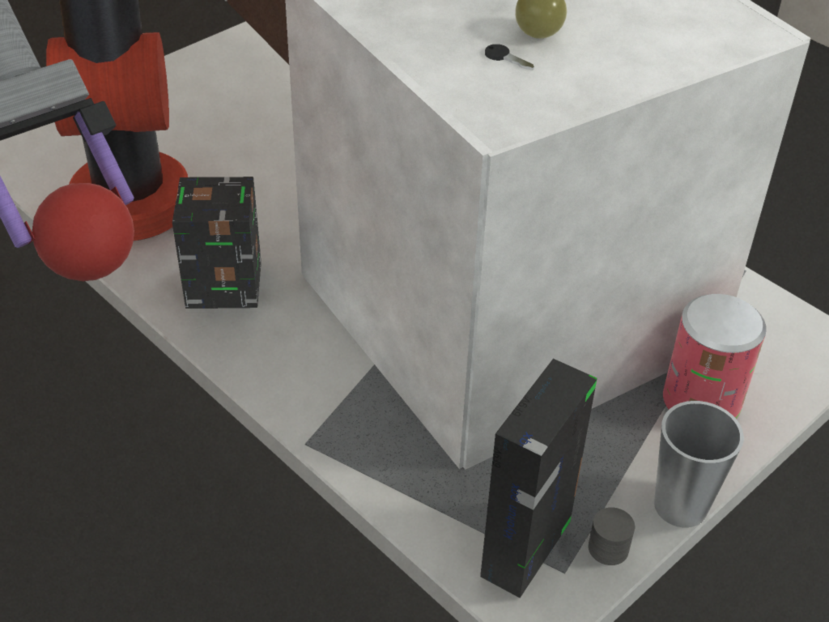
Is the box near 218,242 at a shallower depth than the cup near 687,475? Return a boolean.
false
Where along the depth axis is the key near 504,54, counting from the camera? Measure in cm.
roughly 90.5 centimeters
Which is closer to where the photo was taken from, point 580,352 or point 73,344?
point 580,352
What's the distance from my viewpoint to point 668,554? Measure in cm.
roughly 99.1 centimeters
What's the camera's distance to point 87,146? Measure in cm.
roughly 123.0 centimeters
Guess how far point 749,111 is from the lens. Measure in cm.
roughly 94.8 centimeters
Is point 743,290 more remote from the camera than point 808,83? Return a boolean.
false
